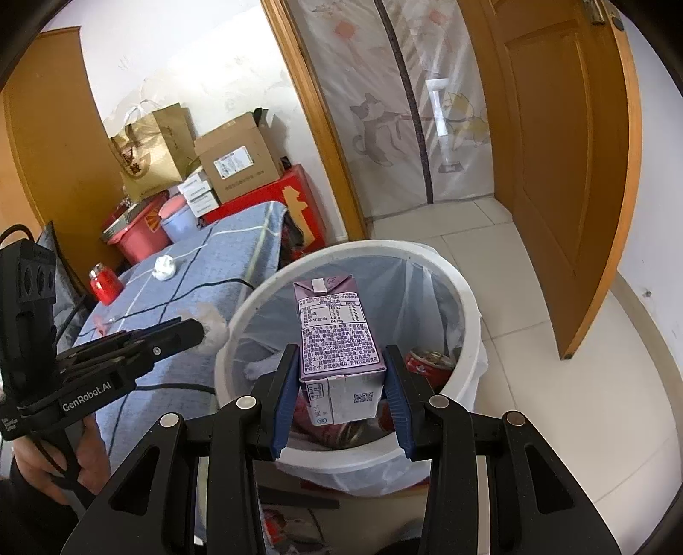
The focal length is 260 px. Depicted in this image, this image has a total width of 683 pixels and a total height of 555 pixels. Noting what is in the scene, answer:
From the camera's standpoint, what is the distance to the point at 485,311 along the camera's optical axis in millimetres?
772

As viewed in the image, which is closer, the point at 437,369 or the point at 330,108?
the point at 437,369

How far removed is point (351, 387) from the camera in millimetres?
107

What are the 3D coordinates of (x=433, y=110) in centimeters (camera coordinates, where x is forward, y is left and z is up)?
(98.5, -44.7, 84.0)

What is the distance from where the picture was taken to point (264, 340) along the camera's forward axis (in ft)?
0.95

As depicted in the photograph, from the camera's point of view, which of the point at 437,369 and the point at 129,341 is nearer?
the point at 129,341

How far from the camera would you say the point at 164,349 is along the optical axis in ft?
0.44

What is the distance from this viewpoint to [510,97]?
25.45 inches

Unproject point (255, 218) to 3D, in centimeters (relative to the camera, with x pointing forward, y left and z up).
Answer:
(50.1, 17.0, 13.9)

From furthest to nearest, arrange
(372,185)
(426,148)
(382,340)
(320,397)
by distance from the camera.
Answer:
(372,185)
(426,148)
(382,340)
(320,397)

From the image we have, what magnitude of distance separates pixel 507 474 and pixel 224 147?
0.96m

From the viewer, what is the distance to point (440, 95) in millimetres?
929

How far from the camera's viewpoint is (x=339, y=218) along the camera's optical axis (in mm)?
1097

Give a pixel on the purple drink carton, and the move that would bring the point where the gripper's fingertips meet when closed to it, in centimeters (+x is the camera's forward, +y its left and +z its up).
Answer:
(337, 337), offset (-1.1, 0.2, 1.3)

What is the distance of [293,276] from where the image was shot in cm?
31.2

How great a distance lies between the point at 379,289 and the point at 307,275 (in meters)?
0.09

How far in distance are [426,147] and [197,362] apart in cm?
130.8

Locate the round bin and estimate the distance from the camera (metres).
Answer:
(462, 299), 0.195 metres

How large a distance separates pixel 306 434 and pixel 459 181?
1.40 m
